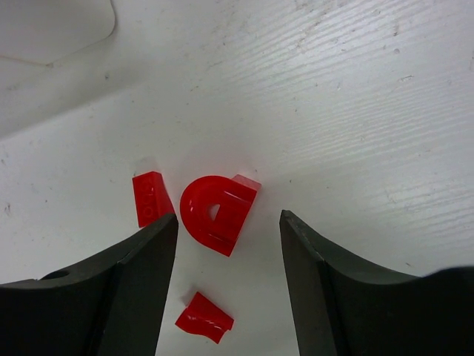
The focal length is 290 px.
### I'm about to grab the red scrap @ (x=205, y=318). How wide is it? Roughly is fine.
21 millimetres

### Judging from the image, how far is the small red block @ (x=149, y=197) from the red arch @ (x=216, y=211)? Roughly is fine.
41 millimetres

